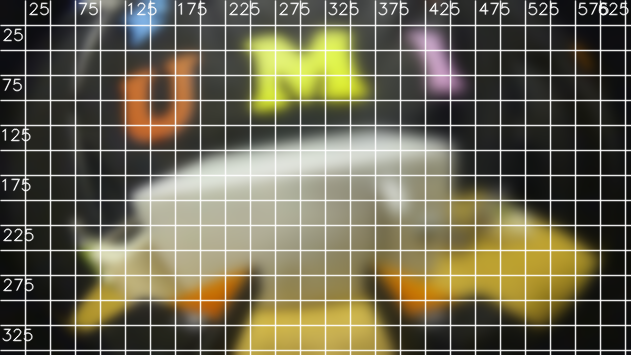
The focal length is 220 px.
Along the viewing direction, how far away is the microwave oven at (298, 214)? Approximately 20.4 centimetres
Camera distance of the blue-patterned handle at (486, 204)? Approximately 28.8 centimetres
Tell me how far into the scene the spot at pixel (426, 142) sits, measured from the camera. Approximately 23.1 centimetres
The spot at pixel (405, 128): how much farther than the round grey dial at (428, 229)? Approximately 36.5 centimetres
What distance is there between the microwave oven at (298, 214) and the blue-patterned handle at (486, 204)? Approximately 34.1 centimetres
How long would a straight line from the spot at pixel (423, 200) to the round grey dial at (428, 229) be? Approximately 4.7 centimetres
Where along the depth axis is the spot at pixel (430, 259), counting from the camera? Approximately 24.6 centimetres
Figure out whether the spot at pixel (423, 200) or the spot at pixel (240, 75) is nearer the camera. The spot at pixel (423, 200)
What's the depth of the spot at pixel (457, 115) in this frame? Approximately 58.8 centimetres
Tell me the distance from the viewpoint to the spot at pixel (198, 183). Approximately 18.7 centimetres
